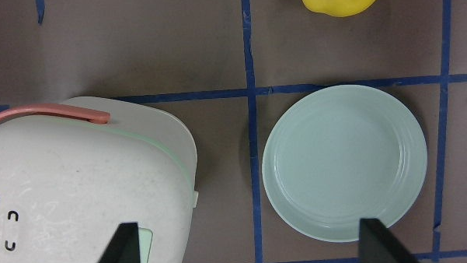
What's the distance from my viewpoint to the white rice cooker (cm)? Just the number.
26.8

Must the end effector translate rightward to align with the white rice cooker? (yes/no)
no

